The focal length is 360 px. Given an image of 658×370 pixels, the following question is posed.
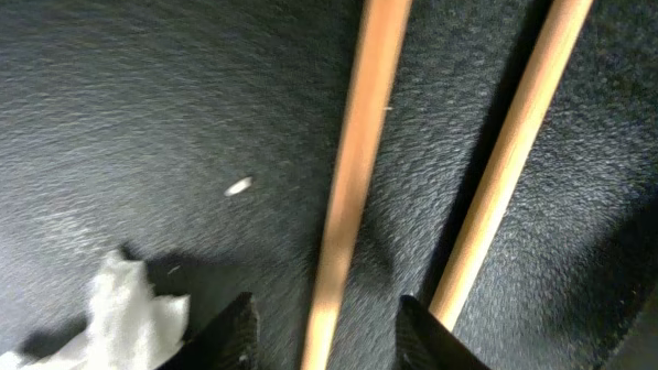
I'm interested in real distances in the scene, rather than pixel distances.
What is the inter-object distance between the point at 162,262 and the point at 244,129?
51 millimetres

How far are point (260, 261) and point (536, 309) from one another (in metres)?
0.081

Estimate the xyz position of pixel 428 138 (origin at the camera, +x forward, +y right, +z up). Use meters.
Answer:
(0.086, 0.024, 0.011)

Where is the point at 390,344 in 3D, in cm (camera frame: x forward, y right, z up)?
(11.3, 1.9, -5.0)

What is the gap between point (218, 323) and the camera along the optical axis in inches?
2.92

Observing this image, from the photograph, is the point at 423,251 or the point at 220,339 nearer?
the point at 220,339

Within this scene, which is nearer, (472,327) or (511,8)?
(511,8)

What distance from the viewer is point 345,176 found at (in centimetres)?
8.7

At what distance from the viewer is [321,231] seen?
0.098 metres

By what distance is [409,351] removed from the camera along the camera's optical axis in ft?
0.258

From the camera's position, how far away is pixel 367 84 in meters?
0.077

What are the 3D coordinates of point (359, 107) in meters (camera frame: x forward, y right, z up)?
(0.080, 0.007, 0.017)

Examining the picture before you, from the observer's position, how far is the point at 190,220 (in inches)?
3.95

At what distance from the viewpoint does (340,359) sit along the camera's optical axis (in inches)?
4.63

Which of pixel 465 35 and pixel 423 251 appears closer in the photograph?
pixel 465 35

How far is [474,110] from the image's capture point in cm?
8.2

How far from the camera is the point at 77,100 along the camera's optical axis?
0.089 metres

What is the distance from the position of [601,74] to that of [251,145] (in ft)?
0.264

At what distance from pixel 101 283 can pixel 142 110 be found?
0.057 meters

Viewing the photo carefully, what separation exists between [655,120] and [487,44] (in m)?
0.042

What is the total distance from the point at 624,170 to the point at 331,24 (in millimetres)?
77
